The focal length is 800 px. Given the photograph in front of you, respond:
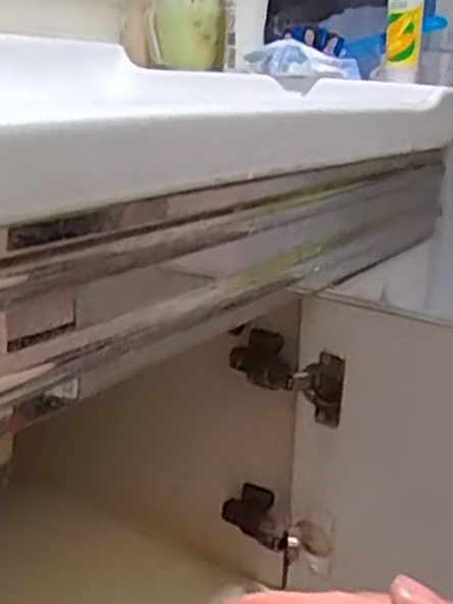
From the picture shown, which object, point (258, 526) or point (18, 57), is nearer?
point (258, 526)

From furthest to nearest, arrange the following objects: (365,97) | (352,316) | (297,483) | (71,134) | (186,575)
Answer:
(365,97)
(186,575)
(297,483)
(352,316)
(71,134)

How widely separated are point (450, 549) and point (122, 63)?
0.70 metres

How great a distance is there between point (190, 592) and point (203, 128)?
0.50 m

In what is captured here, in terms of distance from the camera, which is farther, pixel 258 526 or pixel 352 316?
pixel 258 526

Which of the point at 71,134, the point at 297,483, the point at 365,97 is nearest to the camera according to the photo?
the point at 71,134

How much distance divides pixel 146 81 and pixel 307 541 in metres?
0.59

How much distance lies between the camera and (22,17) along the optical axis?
93.4 cm

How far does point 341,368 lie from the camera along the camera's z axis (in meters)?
0.61

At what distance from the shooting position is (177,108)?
3.118ft

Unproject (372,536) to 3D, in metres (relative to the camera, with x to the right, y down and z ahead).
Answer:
(0.114, 0.183, 0.640)

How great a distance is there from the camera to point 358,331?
590 mm

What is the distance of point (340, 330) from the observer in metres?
0.60

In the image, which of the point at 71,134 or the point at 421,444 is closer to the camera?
the point at 71,134

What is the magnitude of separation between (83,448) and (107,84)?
0.46 m

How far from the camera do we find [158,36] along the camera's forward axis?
1020mm

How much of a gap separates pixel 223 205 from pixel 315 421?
238mm

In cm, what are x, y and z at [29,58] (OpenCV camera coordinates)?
(-22.3, -27.7, 89.1)

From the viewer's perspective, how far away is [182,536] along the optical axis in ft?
2.50

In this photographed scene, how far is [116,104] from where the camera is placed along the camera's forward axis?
1.00 meters

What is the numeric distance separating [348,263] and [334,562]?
0.796 ft

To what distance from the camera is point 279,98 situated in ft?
2.93

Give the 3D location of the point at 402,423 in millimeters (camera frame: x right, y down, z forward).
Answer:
(131, 90, 599)
